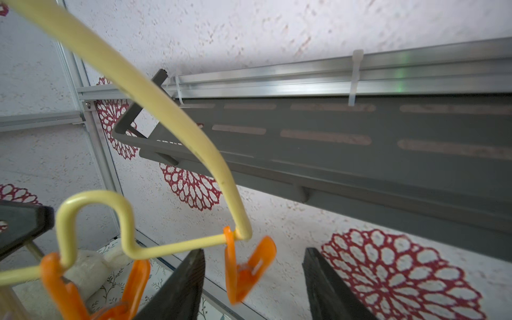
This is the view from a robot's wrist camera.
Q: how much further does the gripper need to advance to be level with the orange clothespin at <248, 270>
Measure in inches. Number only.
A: 0.7
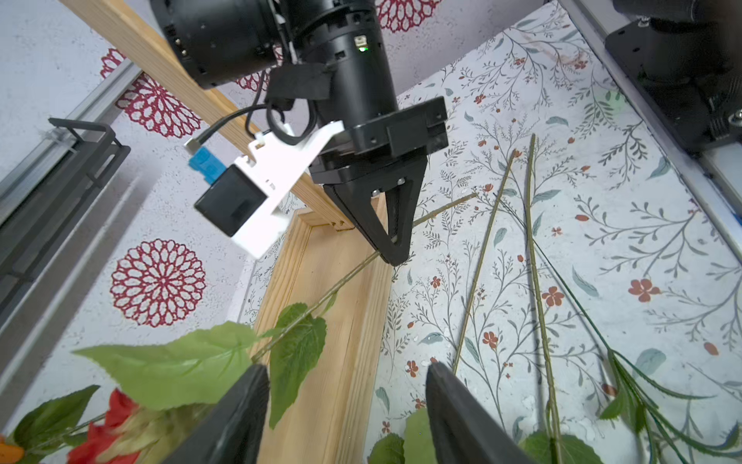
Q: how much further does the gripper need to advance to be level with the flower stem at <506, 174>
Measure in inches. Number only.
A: 11.3
